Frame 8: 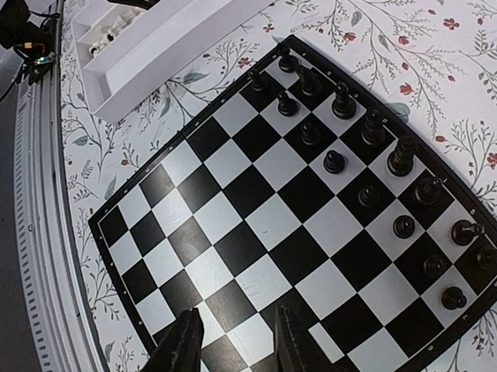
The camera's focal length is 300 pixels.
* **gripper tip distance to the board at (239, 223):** 13.4 cm
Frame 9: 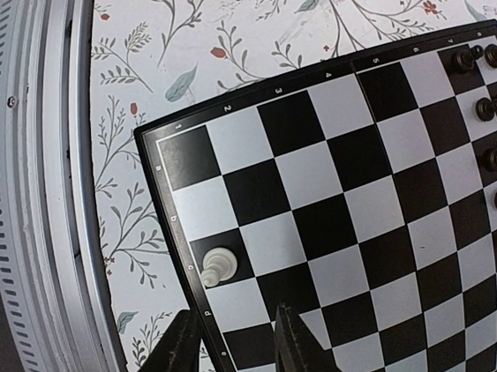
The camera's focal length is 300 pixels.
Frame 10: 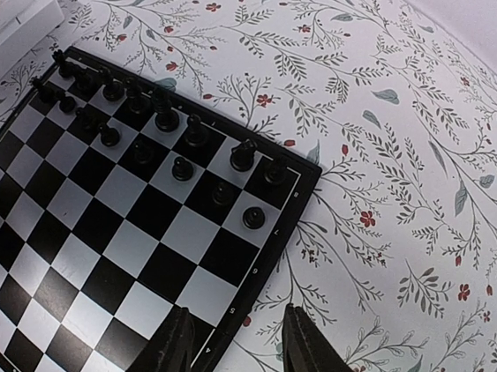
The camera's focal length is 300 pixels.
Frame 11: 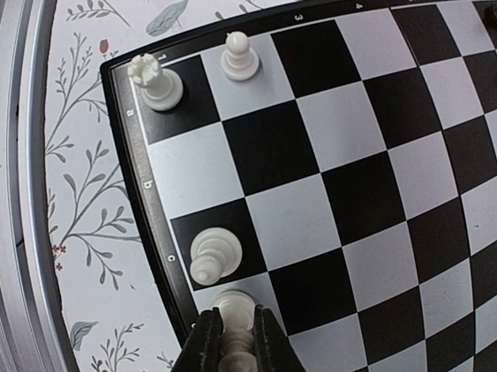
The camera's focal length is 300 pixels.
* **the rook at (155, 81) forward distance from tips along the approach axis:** 4.6 cm
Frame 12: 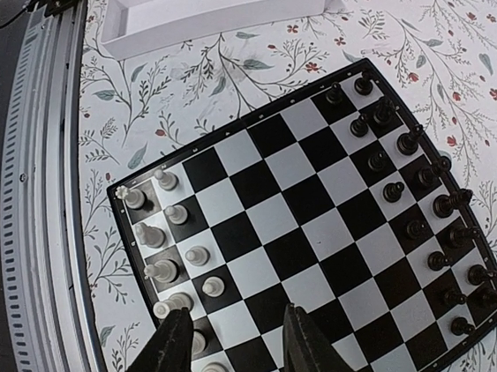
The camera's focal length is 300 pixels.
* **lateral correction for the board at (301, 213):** right
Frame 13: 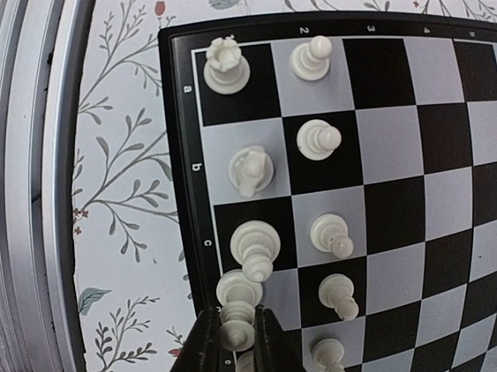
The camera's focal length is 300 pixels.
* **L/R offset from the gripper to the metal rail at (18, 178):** 12.0 cm to the left
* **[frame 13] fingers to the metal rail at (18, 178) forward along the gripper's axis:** 6.1 cm
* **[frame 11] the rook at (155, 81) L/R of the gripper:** left
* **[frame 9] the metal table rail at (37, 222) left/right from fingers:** 16.1 cm to the left
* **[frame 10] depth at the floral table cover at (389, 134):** 25.9 cm
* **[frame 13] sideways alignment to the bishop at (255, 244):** 0.8 cm to the right
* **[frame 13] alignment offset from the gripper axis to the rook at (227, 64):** 0.3 cm to the left and 7.7 cm up
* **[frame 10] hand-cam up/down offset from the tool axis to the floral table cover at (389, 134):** 0.5 cm up
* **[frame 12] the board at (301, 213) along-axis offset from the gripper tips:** 12.8 cm
